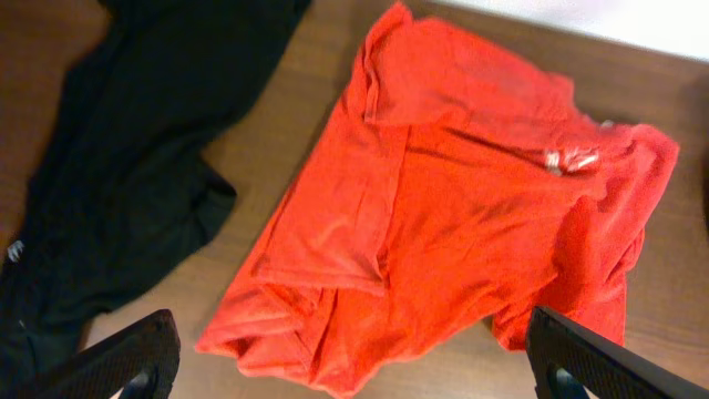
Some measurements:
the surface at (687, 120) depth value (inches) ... 20
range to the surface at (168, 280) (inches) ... 17
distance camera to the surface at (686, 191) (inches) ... 20
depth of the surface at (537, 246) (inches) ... 18
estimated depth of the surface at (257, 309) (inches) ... 17
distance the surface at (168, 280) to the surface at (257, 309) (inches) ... 5
